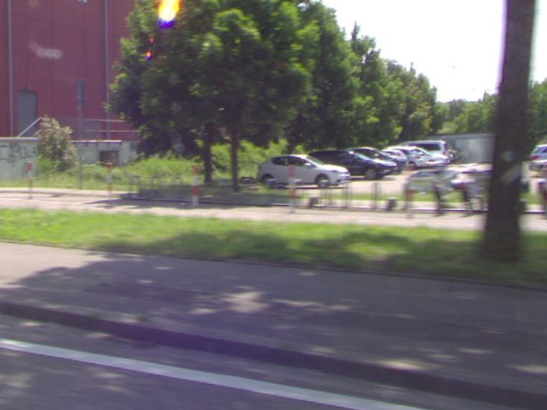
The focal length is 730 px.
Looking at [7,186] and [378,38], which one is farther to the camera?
[378,38]

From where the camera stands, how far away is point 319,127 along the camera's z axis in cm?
4193

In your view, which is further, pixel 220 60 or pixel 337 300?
pixel 220 60

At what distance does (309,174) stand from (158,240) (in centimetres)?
2171

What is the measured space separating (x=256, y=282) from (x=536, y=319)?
9.18 ft

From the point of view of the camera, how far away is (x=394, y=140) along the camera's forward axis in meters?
52.8

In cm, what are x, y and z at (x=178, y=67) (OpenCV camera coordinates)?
(-275, -386, 2119)

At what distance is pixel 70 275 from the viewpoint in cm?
870

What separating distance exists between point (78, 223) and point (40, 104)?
995 inches

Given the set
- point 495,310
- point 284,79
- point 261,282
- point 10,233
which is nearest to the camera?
point 495,310

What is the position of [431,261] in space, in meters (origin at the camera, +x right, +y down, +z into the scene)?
(1.76, 0.61, 9.07)

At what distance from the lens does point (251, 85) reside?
68.1 ft

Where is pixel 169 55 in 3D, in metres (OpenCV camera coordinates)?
(-3.42, -4.78, 23.94)

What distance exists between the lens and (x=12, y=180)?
26.4 m

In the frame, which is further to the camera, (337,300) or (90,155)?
(90,155)

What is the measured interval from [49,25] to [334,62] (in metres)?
15.0

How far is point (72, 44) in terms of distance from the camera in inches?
1497

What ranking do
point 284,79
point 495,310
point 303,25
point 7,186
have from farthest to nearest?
1. point 7,186
2. point 303,25
3. point 284,79
4. point 495,310

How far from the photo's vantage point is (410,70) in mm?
69796

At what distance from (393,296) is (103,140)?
116 ft

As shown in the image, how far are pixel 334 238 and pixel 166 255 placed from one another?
2.33 meters

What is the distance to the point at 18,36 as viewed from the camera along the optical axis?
111 ft

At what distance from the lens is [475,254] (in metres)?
9.38
